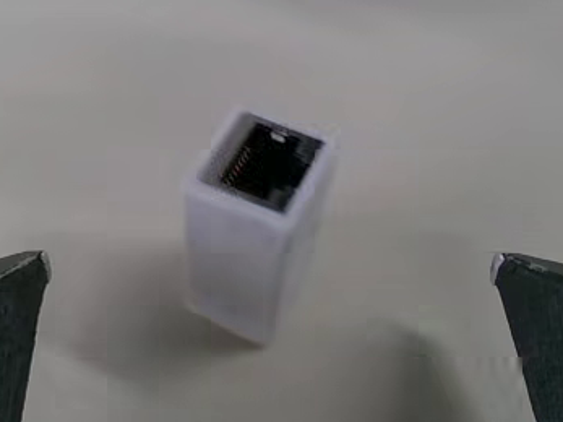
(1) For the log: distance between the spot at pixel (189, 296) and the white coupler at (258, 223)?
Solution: It comes to 2.8 cm.
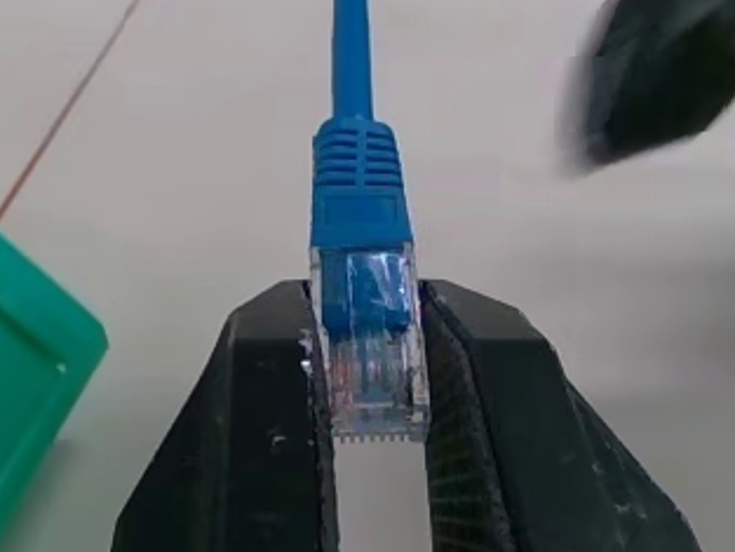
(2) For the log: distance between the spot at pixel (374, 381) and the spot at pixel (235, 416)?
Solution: It comes to 2.3 cm.
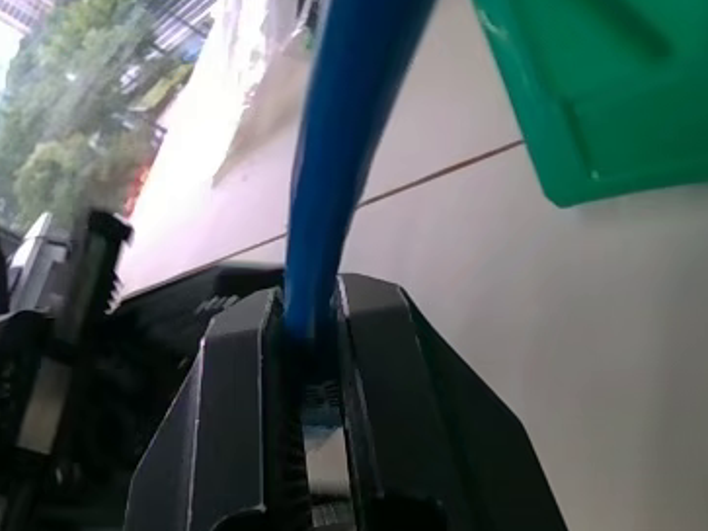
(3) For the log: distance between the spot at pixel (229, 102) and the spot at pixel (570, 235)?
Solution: It comes to 39.2 cm.
